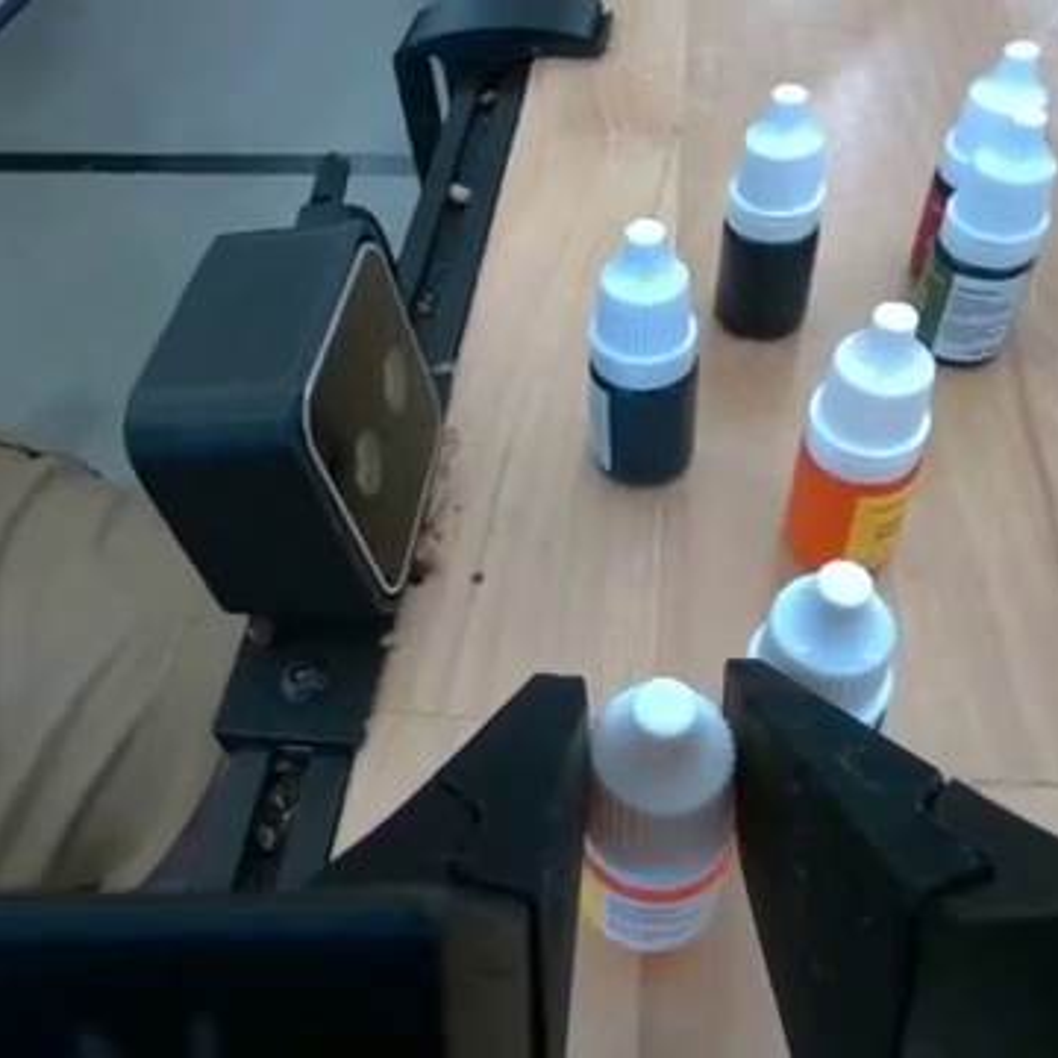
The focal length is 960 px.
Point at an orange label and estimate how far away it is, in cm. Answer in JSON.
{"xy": [841, 515], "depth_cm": 14.9}
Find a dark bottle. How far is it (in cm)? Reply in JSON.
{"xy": [777, 189], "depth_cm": 17.4}
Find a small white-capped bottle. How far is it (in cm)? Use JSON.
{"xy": [824, 642], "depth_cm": 10.6}
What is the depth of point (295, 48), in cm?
214.6
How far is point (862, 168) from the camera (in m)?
0.236
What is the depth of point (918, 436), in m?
0.139
